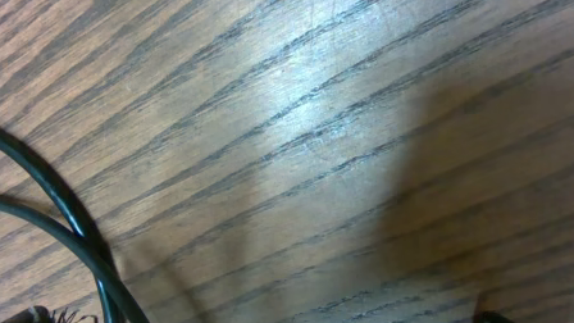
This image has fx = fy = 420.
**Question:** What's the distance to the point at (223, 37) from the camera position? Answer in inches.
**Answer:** 4.0 in

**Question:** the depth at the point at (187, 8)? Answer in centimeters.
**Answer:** 10.2 cm

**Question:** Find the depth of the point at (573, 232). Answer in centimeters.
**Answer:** 9.0 cm

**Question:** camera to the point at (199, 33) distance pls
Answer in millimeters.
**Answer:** 103 mm

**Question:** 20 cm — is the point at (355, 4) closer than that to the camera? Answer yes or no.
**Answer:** yes

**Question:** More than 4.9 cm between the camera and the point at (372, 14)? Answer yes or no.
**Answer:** yes

